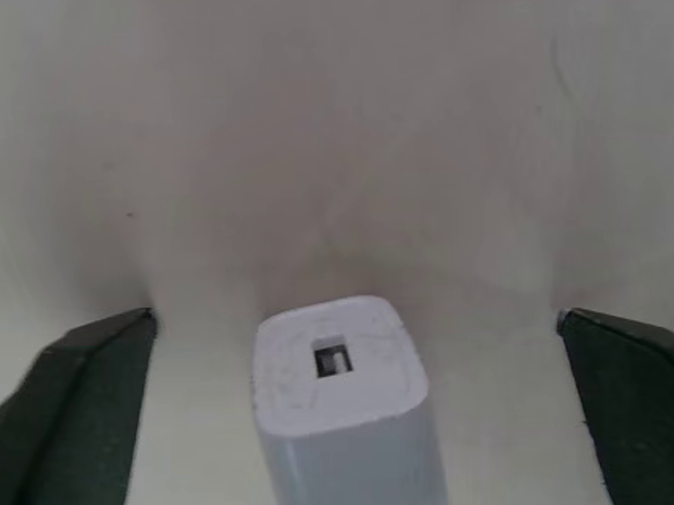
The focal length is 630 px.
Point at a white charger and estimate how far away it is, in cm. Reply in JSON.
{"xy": [343, 418], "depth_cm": 7.9}
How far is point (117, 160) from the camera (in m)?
0.093
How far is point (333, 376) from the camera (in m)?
0.085
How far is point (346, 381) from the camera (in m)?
0.084
